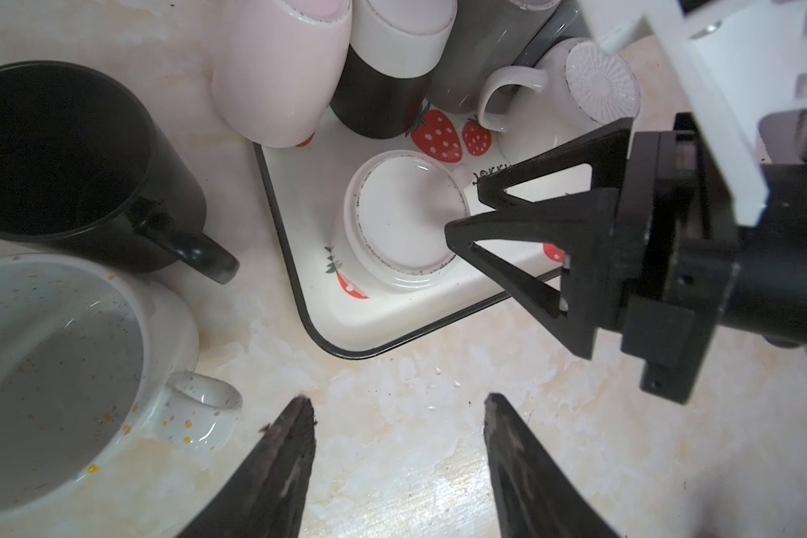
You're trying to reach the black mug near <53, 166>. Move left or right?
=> Left
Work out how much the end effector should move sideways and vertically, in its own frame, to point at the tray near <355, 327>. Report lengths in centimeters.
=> Left 2.8 cm; down 8.6 cm
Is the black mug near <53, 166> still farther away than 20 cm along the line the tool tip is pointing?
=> No
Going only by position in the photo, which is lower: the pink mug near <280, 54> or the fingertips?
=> The fingertips
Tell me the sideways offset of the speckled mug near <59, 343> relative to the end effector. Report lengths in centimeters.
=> Left 19.6 cm
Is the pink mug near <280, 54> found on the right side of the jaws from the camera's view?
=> No
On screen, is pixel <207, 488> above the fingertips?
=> No
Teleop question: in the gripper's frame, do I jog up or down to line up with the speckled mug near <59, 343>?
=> Down
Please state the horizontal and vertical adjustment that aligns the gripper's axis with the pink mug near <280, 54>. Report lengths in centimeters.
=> Left 6.1 cm; up 8.8 cm
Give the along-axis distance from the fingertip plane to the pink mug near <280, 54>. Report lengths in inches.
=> Roughly 5.6 in
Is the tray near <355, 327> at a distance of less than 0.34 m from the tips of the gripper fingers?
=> Yes
